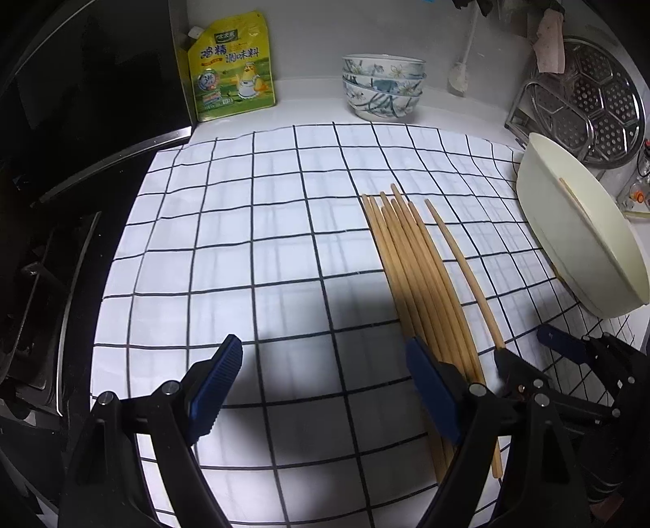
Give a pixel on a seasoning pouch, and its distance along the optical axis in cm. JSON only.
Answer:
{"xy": [232, 67], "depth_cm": 26.1}

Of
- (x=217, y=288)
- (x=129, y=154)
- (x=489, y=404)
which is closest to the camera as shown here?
(x=489, y=404)

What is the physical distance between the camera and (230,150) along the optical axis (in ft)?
0.79

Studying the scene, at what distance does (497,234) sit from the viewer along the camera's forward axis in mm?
208

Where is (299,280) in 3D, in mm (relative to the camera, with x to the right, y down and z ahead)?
(-17, 5, 171)

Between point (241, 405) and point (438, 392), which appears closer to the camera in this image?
point (438, 392)

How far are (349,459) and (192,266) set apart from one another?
170mm

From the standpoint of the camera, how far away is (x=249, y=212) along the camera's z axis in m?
0.20

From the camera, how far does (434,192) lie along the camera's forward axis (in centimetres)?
23.0

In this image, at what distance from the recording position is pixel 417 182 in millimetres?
236

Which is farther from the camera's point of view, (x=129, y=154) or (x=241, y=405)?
(x=129, y=154)

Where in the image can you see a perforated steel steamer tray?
(601, 102)

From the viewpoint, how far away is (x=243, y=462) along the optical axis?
106 mm

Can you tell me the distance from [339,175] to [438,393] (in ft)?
0.69

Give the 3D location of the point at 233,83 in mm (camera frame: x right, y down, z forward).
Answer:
(-137, -286, 279)

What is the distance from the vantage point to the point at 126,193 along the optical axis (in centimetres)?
22.2

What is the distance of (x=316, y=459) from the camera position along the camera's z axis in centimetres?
11.1

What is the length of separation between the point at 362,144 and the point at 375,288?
0.18 meters

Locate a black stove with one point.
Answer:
(45,284)

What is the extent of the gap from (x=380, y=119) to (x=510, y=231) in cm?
22.7
